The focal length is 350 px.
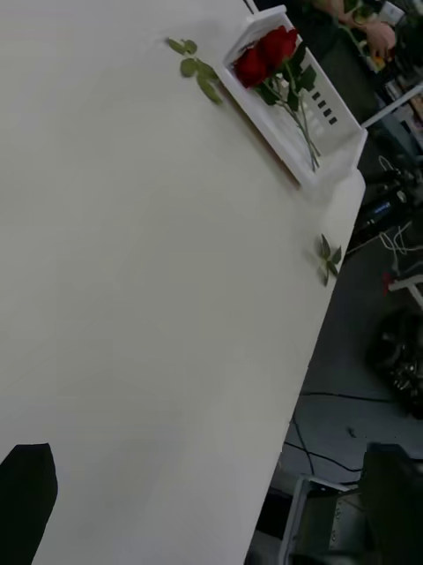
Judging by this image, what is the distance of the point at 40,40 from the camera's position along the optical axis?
0.468 metres

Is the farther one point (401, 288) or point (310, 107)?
point (401, 288)

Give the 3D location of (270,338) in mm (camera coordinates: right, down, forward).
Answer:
(101, 91, 566)

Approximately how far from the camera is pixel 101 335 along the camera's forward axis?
386mm

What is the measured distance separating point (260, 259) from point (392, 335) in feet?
6.627

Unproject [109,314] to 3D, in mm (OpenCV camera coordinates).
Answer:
(-115, 37, 400)

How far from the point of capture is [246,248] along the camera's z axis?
1.976ft

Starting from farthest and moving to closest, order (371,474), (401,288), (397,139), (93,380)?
1. (397,139)
2. (401,288)
3. (93,380)
4. (371,474)

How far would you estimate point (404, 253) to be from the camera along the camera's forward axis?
10.419 ft

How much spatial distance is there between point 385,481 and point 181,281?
410 mm

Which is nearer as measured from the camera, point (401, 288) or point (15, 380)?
point (15, 380)

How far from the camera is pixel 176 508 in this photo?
0.375 m

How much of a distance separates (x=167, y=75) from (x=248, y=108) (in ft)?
0.591

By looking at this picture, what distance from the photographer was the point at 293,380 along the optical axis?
0.569 m

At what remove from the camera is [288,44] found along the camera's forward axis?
727 millimetres

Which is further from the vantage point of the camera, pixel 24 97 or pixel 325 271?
pixel 325 271

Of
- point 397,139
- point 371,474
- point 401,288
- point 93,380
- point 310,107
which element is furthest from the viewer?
point 397,139

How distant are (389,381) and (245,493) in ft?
7.203

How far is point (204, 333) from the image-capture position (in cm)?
48.0

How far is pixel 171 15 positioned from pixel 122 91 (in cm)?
30.4

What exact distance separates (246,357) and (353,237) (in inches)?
38.20

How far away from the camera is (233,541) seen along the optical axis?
40.6 centimetres

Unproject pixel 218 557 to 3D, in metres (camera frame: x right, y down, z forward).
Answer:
(0.011, 0.311, 0.387)
